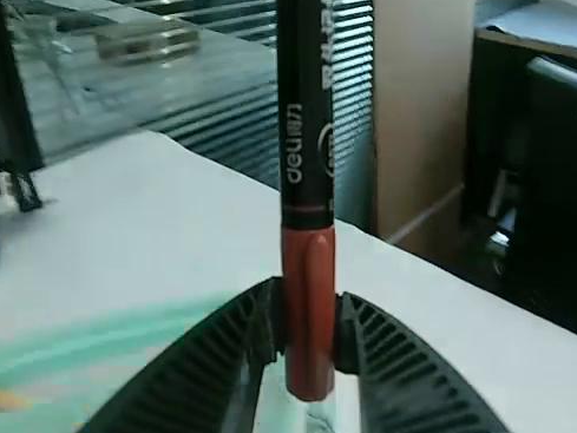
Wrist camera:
distance between the spot at pixel (x=73, y=369) and the spot at pixel (x=30, y=269) (millimeters): 138
depth at the spot at pixel (x=73, y=369) (millimeters): 427
farthest of the spot at pixel (x=205, y=231) and the spot at pixel (x=494, y=336): spot at pixel (x=205, y=231)
